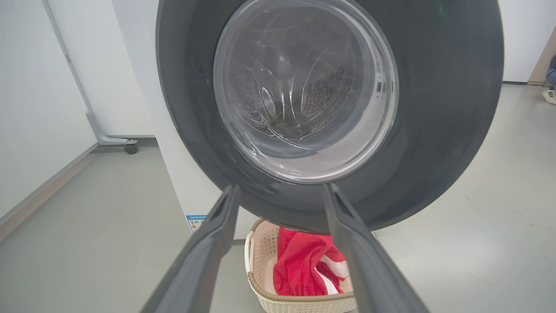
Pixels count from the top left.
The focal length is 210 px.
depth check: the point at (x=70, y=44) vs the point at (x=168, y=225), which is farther The point at (x=70, y=44)
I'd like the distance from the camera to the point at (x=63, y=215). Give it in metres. Around 0.595 metres
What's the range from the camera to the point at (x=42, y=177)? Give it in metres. Around 0.656 metres
